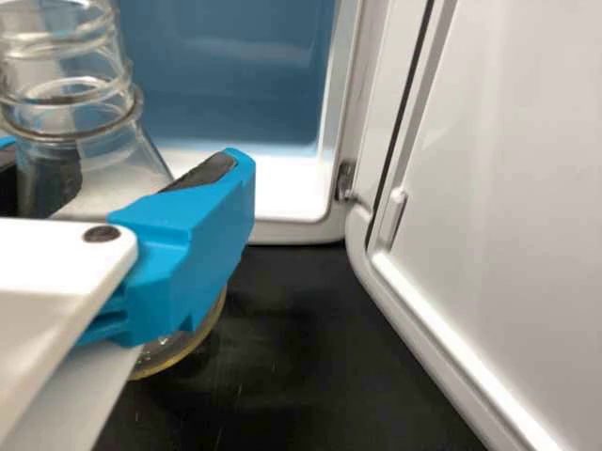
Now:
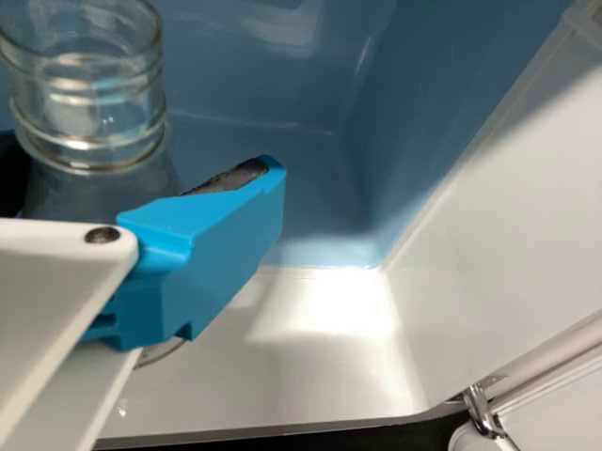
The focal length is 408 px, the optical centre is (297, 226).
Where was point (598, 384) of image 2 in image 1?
[374, 122]
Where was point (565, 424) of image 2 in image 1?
[371, 163]
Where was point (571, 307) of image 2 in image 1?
[347, 76]
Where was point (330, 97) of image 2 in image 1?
[295, 65]
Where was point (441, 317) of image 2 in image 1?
[328, 148]
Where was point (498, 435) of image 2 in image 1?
[352, 201]
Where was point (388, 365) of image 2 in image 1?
[307, 199]
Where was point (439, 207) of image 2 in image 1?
[328, 85]
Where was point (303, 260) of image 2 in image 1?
[261, 153]
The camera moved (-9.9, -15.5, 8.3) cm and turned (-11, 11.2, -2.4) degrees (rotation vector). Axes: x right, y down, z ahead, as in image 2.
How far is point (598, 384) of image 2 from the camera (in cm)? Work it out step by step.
Match in image 1: (374, 122)
Lens distortion: small
With the camera's turn undone = (374, 122) rotated by (11, -11.2, 2.4) degrees = (302, 38)
Shift in y = 38 - 384 = -346 px
Pixels from centre = 38 - 226 = -188 px
Depth = (focal length · move down - pixels from centre · move ahead) / shift = (408 · (-15.5) - (-188) · 8.3) / (-346) = (-6324 - (-1560.4)) / (-346) = -4763.6 / (-346) = 13.8 cm
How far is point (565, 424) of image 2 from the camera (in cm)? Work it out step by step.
Match in image 1: (371, 163)
Lens distortion: small
With the camera's turn undone = (371, 163) rotated by (11, -11.2, 2.4) degrees = (296, 83)
Shift in y = 83 - 424 = -341 px
Pixels from centre = 83 - 226 = -143 px
Depth = (focal length · move down - pixels from centre · move ahead) / shift = (408 · (-15.5) - (-143) · 8.3) / (-341) = (-6324 - (-1186.9)) / (-341) = -5137.1 / (-341) = 15.1 cm
